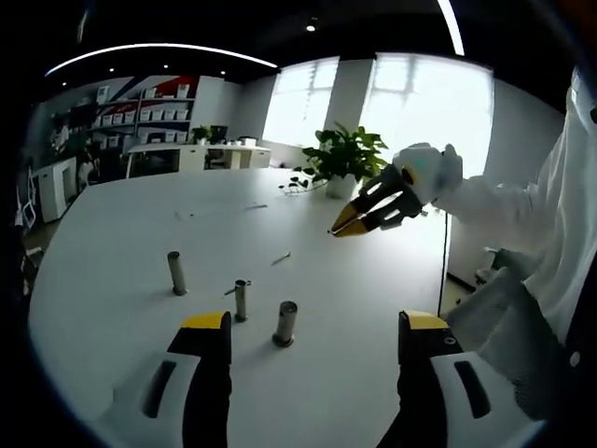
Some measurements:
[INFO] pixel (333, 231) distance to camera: 28 centimeters
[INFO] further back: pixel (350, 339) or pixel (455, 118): pixel (455, 118)
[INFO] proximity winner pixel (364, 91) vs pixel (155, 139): pixel (364, 91)
